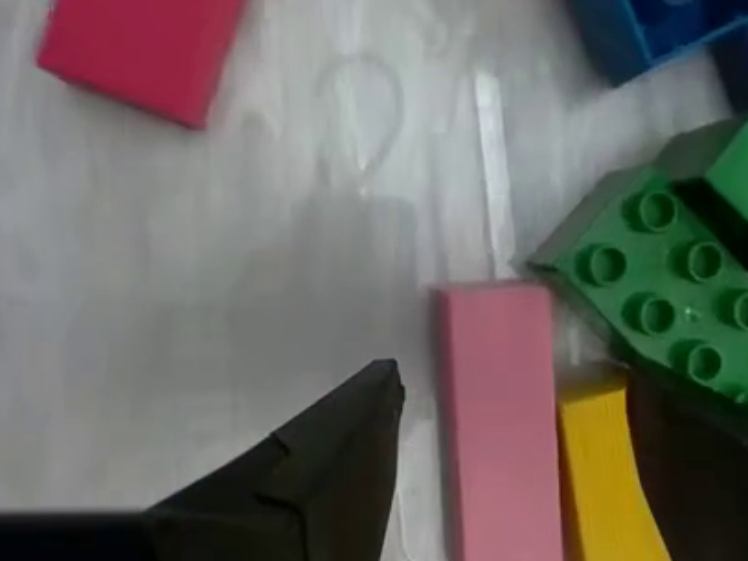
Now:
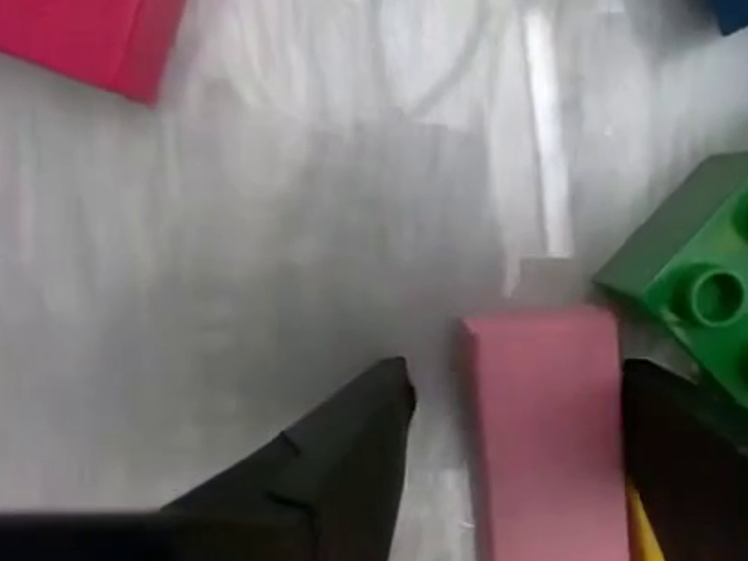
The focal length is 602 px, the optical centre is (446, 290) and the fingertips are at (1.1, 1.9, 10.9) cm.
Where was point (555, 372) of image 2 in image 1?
[502, 320]
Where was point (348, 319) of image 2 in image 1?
[350, 291]
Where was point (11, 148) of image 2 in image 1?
[93, 163]
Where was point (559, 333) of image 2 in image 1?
[506, 297]
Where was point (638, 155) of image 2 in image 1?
[557, 171]
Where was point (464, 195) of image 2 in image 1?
[432, 199]
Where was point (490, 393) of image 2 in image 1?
[457, 342]
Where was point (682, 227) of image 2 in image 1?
[586, 219]
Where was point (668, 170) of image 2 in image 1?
[580, 181]
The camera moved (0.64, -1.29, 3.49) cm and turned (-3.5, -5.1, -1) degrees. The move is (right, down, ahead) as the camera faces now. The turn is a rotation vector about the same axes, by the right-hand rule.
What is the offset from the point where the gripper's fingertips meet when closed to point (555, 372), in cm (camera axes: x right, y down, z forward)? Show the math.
Same point in image 1: (502, 320)
Lens distortion: small
Without the rotation = (502, 320) rotated by (3.5, 5.1, 1) degrees = (556, 285)
Parallax in y = 285 - 372 = -87 px
Pixels from centre = 285 - 290 = -5 px
Depth = (focal length × move down - pixels from centre × move ahead) / parallax = (602 × (-1.29) - (-5) × 3.49) / (-87) = (-776.58 - (-17.45)) / (-87) = -759.13 / (-87) = 8.7 cm
Right of the camera = (x - centre x) × depth / focal length = (555 - 446) × 8.7 / 602 = 1.6 cm
Down from the camera = (y - centre y) × depth / focal length = (372 - 290) × 8.7 / 602 = 1.2 cm
Offset = (right, down, depth) - fingertips = (1.6, 1.2, 8.7) - (1.1, 1.9, 10.9) = (0.5, -0.7, -2.2) cm
Between the fingers? maybe
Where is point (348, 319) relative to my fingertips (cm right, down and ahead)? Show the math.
Same point in image 1: (350, 291)
Lens distortion: small
Without the rotation = (350, 291) rotated by (3.5, 5.1, 1) degrees = (405, 253)
Parallax in y = 253 - 319 = -66 px
Pixels from centre = 253 - 290 = -37 px
Depth = (focal length × move down - pixels from centre × move ahead) / parallax = (602 × (-1.29) - (-37) × 3.49) / (-66) = (-776.58 - (-129.13)) / (-66) = -647.45 / (-66) = 9.8 cm
Right of the camera = (x - centre x) × depth / focal length = (348 - 446) × 9.8 / 602 = -1.6 cm
Down from the camera = (y - centre y) × depth / focal length = (319 - 290) × 9.8 / 602 = 0.5 cm
Offset = (right, down, depth) - fingertips = (-1.6, 0.5, 9.8) - (1.1, 1.9, 10.9) = (-2.7, -1.4, -1.1) cm
Between the fingers? maybe
